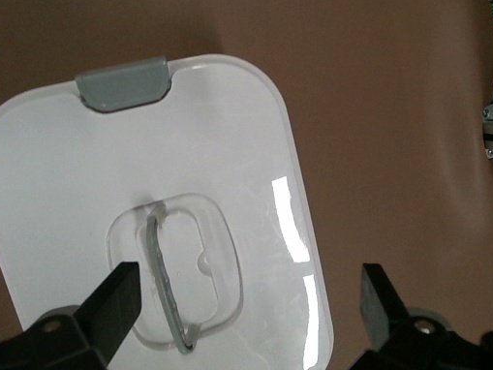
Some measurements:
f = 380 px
Please give the horizontal and the vertical move that line up the jaws with the lid near [181, 185]. Tell me briefly.

0.062 meters to the left and 0.017 meters up.

What's the remaining forward stroke to the lid near [181, 185]? Tell me briefly.

The lid near [181, 185] is 0.131 meters ahead.

